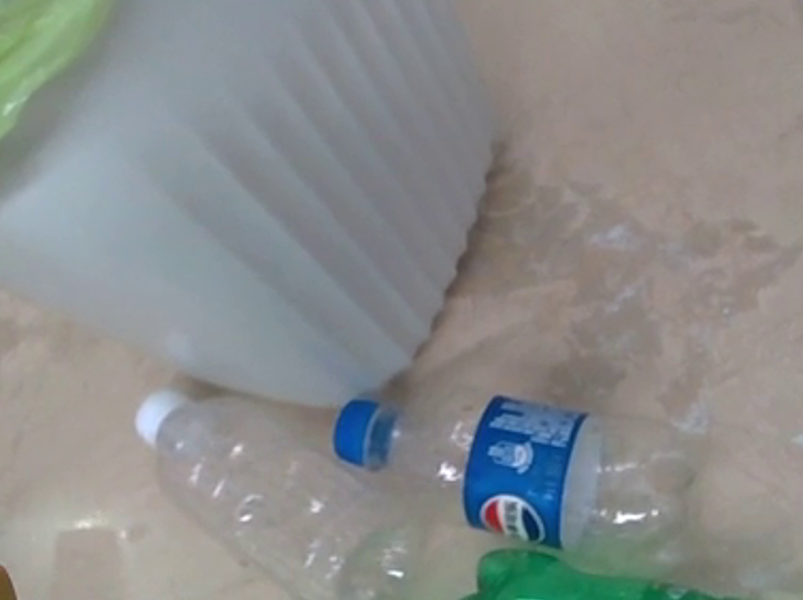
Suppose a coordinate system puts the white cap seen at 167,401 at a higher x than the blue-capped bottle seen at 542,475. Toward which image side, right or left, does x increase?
left
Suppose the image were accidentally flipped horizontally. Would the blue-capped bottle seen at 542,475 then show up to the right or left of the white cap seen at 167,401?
left
